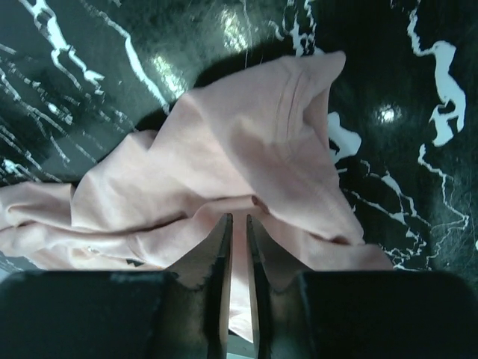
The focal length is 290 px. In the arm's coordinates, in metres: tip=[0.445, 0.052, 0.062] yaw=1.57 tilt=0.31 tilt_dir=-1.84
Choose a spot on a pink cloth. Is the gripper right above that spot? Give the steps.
Pink cloth: pixel (243, 138)
Where the gripper would land: (264, 155)
Gap right in the image ~ -0.004 m
Gap up in the image ~ 0.038 m
Image right, in the arm's axes = (cos(yaw), sin(yaw)) = (cos(1.57), sin(1.57)) = (0.001, 1.000)
Image up, in the arm's axes = (-sin(yaw), cos(yaw)) = (-1.000, 0.001)
Move = gap right * image right + gap up * image up = -0.004 * (0.001, 1.000) + 0.038 * (-1.000, 0.001) = (-0.038, -0.004) m
New position = tip + move = (0.445, 0.052) + (-0.038, -0.004) = (0.407, 0.048) m
Distance to move = sqrt((-0.038)**2 + (-0.004)**2) = 0.038 m
Lined up (within 0.02 m)? 0.038 >= 0.02, so no
